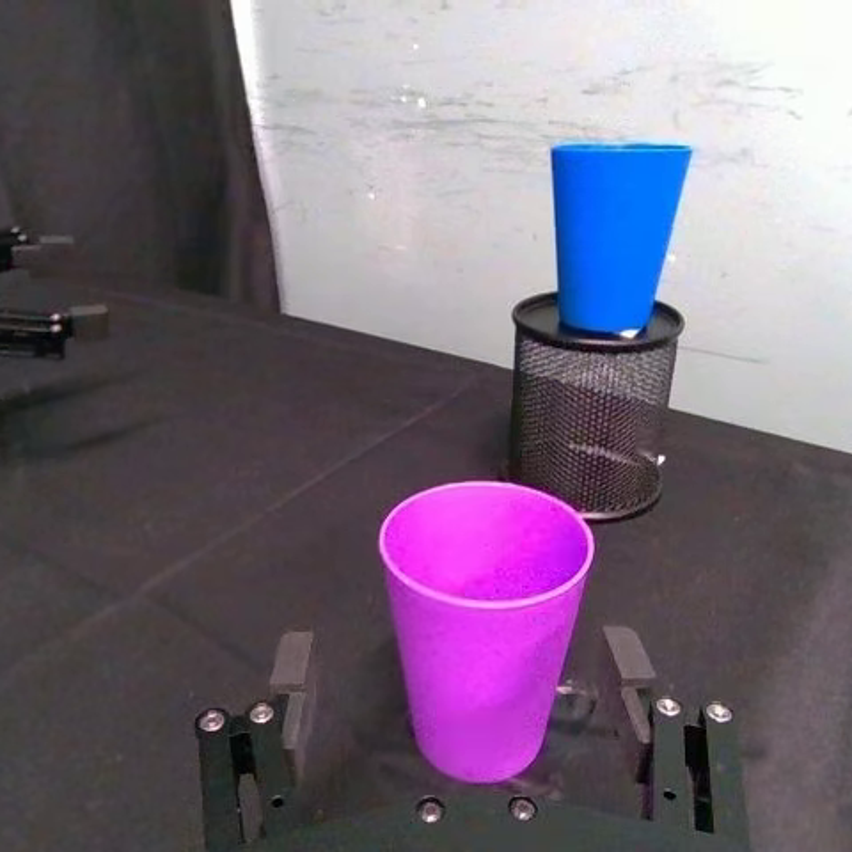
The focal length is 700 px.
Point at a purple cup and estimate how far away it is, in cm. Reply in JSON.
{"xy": [489, 560], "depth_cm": 24.5}
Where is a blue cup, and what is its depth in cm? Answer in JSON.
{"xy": [615, 190], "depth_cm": 29.9}
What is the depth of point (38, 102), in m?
0.788
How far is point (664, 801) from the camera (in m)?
0.122
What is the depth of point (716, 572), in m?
0.320
